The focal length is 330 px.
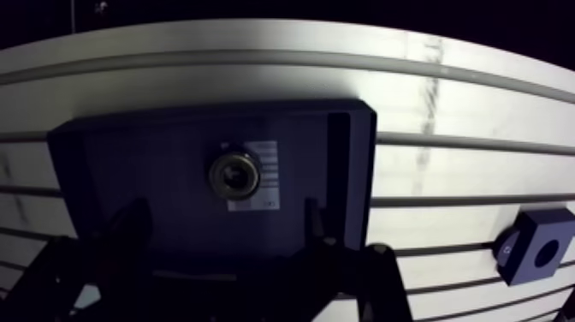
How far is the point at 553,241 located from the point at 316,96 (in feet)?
0.927

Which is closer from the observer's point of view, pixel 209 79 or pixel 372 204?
pixel 209 79

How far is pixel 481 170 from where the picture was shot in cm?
22.7

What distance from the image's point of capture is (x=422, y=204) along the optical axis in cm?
24.1

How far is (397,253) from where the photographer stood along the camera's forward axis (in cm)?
26.2

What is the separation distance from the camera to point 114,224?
0.135 meters

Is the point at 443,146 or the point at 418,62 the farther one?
the point at 443,146

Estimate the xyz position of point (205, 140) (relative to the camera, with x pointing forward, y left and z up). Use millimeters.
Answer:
(206, 50, 19)

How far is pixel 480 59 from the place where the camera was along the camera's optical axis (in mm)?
191

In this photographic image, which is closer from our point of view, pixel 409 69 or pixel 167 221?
pixel 409 69

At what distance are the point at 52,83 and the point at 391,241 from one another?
288mm

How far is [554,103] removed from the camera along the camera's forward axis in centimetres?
20.3

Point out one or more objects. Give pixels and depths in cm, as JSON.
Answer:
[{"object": "inner ridge", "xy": [335, 163], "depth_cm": 20.6}]

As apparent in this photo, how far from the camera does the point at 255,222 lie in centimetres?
23.2

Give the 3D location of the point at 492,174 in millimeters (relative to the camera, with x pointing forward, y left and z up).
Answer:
(229, -170, -4)

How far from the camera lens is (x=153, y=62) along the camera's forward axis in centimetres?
19.3

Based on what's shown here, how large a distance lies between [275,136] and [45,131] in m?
0.182

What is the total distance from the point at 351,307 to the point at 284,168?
15.8 centimetres
